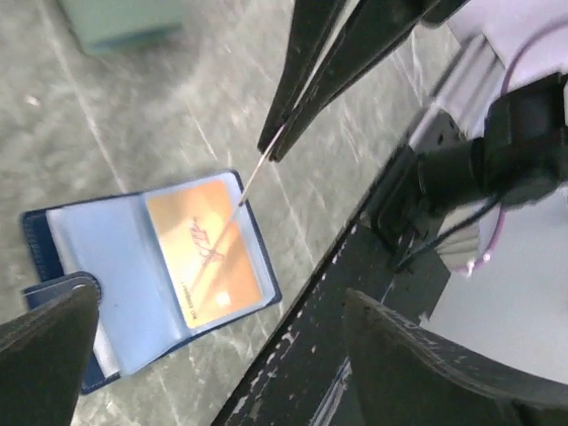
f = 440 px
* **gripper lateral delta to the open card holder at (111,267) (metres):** 0.06 left
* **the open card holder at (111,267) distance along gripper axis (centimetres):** 6
